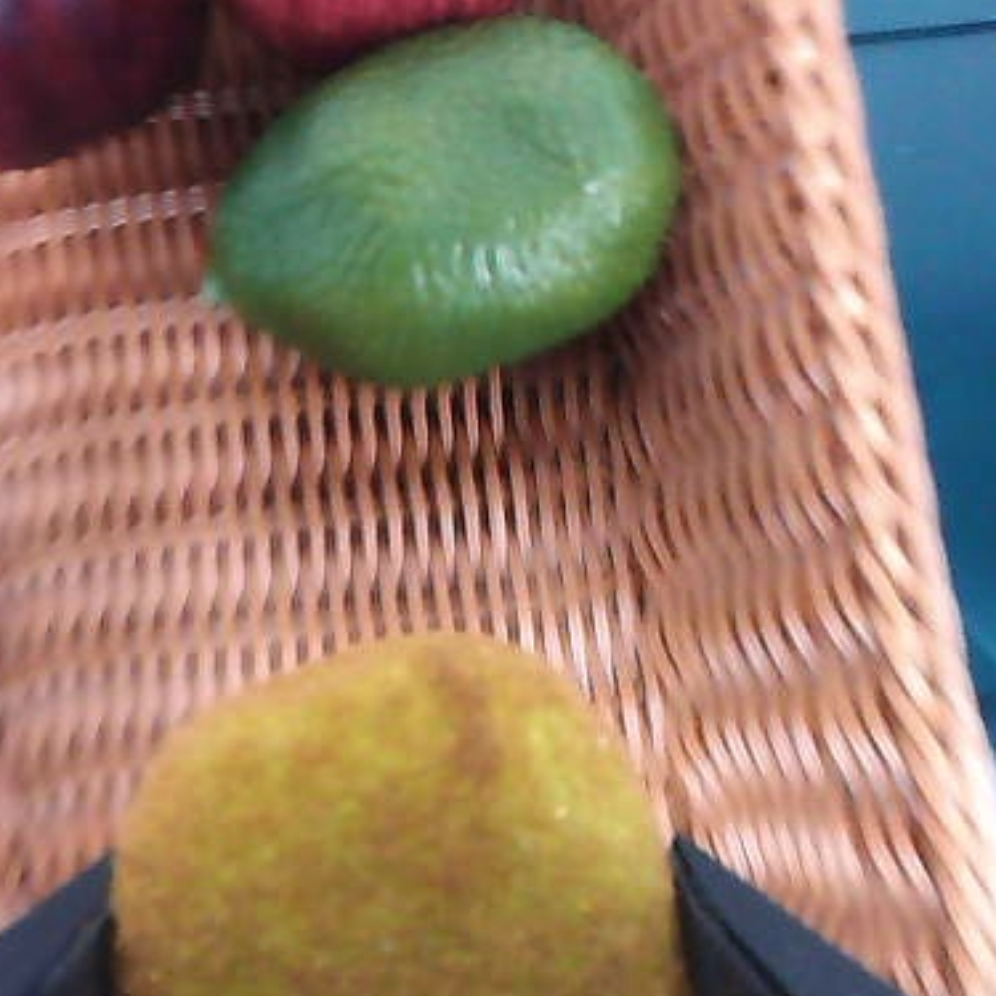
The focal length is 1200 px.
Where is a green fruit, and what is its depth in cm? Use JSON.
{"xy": [458, 205], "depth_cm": 19.6}
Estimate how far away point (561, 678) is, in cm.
11.6
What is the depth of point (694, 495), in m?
0.223
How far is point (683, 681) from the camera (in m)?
0.230
